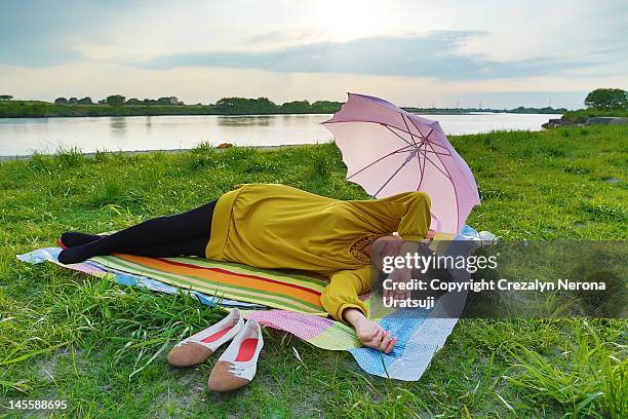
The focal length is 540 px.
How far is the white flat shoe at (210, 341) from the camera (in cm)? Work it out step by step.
Edges: (170, 364), (243, 318)
Real span across the view ~ 34.4 cm
Apparent span = sqrt((243 - 170)**2 + (364 - 318)**2) = 86 px
Distance = focal length * real span / apparent span = 540 * 34.4 / 86 = 216.0 cm
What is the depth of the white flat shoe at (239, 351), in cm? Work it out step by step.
Edges: (258, 323), (209, 389)
Real span across the view ~ 30.6 cm
Apparent span = sqrt((258 - 209)**2 + (389 - 323)**2) = 82 px
Distance = focal length * real span / apparent span = 540 * 30.6 / 82 = 201.5 cm
